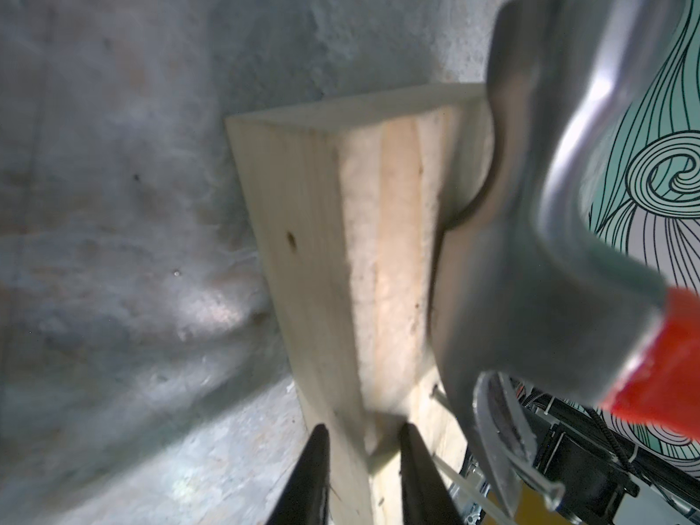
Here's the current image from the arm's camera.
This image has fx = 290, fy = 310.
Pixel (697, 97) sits 0.38 meters from the camera.
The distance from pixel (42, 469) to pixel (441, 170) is 0.10 meters.
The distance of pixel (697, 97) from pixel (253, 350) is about 0.62 meters.
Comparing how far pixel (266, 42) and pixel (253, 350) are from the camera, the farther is pixel (253, 350).
